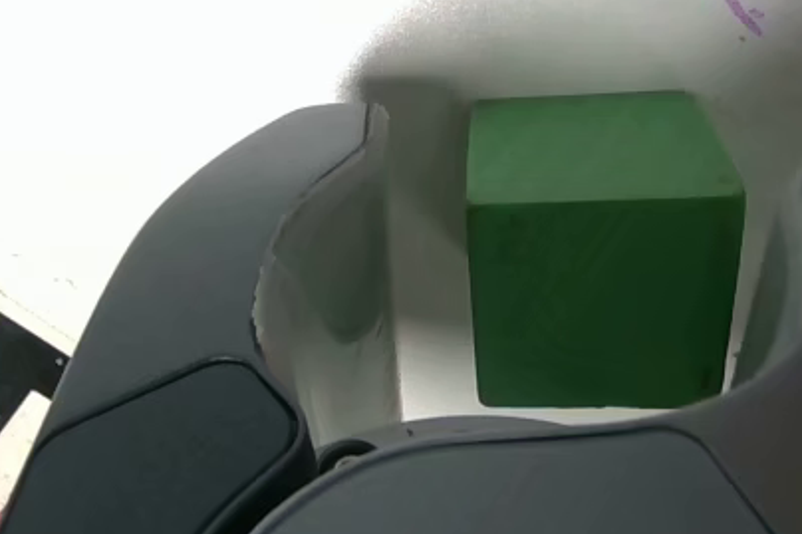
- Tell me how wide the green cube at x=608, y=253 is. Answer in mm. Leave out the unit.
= 39
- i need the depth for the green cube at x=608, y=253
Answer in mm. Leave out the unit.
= 115
